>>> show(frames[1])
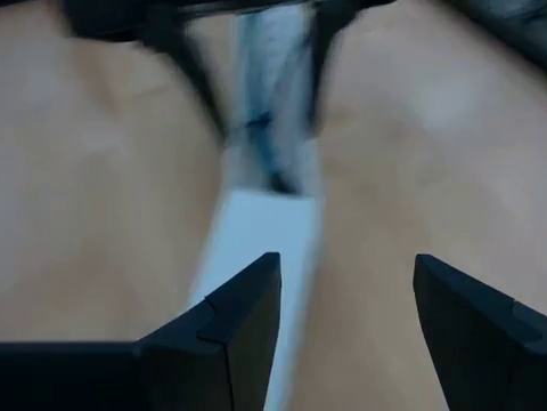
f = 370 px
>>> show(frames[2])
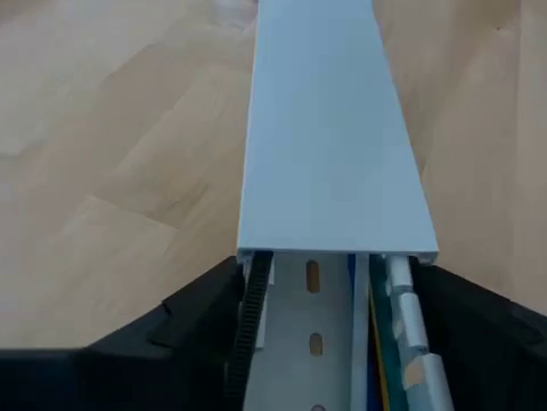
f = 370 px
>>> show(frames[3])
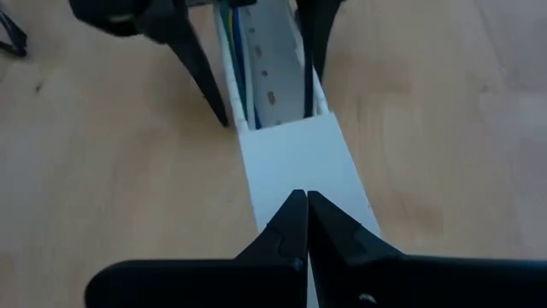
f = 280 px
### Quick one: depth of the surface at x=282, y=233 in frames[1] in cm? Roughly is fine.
about 19 centimetres

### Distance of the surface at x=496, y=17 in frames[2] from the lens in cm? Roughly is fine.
about 26 centimetres

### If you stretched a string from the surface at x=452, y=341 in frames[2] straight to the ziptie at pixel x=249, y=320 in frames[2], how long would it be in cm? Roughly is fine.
about 4 centimetres

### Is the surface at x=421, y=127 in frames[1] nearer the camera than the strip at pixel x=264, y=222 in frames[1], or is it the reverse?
the strip at pixel x=264, y=222 in frames[1]

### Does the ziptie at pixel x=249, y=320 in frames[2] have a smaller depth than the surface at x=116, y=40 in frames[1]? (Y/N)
Y

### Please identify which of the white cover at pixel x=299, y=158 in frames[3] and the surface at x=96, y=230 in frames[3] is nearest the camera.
the white cover at pixel x=299, y=158 in frames[3]

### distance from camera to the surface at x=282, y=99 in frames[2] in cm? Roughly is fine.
about 12 centimetres

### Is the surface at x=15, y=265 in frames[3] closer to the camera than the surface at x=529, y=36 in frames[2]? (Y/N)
Y

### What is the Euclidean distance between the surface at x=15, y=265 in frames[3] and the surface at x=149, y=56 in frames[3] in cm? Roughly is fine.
about 18 centimetres

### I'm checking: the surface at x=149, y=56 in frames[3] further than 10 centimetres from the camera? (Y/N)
Y

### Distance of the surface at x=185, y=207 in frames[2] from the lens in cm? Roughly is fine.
about 15 centimetres

